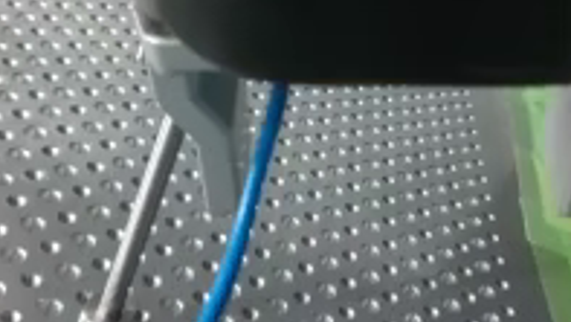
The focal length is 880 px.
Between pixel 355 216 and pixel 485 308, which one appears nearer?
pixel 485 308

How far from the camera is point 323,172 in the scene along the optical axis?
0.45 m

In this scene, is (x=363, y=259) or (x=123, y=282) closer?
(x=123, y=282)

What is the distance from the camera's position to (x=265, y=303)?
35.3 centimetres

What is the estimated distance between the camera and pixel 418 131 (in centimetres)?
53.5

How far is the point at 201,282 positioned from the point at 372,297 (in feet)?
0.25

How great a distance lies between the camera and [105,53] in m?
0.48

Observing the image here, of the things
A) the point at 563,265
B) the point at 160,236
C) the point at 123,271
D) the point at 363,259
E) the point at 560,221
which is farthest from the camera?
the point at 560,221

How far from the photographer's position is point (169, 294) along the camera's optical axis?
1.110 ft

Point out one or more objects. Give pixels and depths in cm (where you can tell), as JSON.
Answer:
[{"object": "thin metal post", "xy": [137, 248], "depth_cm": 29.1}, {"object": "cable", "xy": [218, 300]}]

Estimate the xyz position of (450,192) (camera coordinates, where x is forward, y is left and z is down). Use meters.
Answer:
(0.483, -0.091, 0.018)

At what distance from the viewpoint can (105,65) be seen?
468 mm

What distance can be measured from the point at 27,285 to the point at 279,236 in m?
0.12

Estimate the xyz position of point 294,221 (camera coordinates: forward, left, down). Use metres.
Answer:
(0.410, -0.004, 0.028)

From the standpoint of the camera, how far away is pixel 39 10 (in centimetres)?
49.0

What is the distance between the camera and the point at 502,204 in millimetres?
494

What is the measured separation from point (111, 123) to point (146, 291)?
0.11m

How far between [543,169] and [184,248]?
0.917 ft
